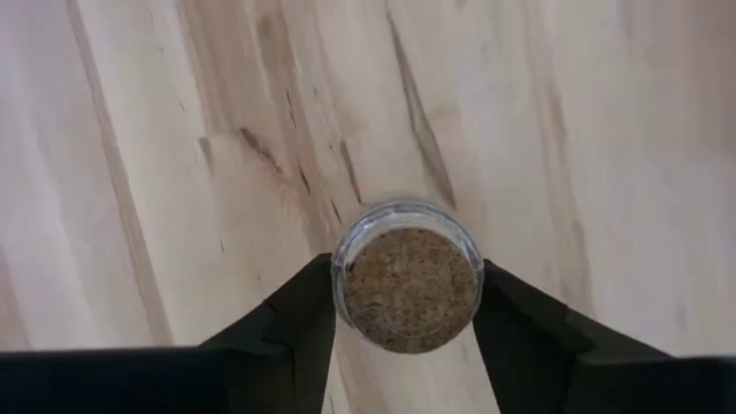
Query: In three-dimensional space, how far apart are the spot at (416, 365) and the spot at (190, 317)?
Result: Estimated: 126 mm.
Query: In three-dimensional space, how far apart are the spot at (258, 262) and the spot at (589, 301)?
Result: Estimated: 170 mm.
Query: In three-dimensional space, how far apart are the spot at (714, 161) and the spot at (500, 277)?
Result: Estimated: 157 mm.
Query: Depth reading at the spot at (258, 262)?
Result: That's 197 mm.
